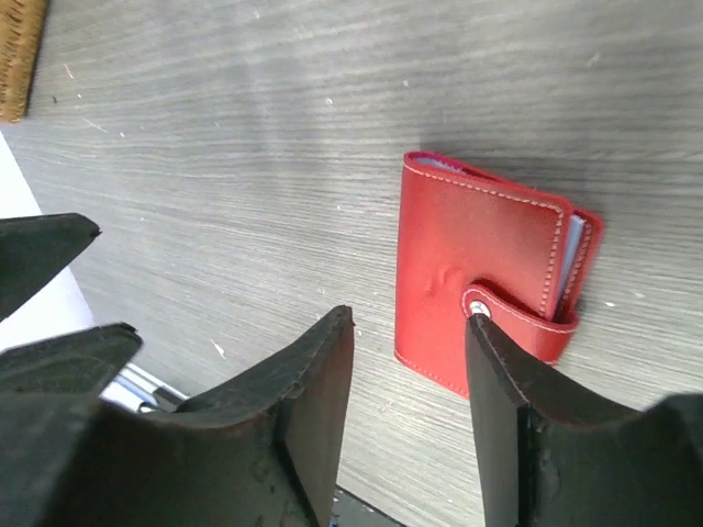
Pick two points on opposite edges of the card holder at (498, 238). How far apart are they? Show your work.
Real span ≈ 7.5 cm
Edge pixels: (398, 260), (572, 308)
Span in pixels = √((572 − 398)² + (308 − 260)²) = 180 px
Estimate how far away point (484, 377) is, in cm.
9.8
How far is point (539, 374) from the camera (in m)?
0.091
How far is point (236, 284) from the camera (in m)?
0.344
